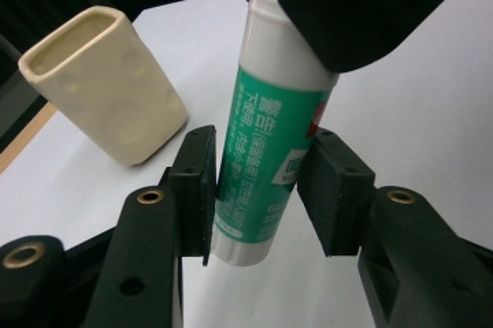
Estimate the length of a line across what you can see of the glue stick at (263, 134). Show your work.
Actual size ≈ 2.5 cm
Endpoints: (227, 128), (309, 142)
Size in the image = √((309 − 227)² + (142 − 128)²) = 83 px
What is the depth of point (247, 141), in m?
0.09
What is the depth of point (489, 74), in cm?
19.6
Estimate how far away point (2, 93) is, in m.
1.49
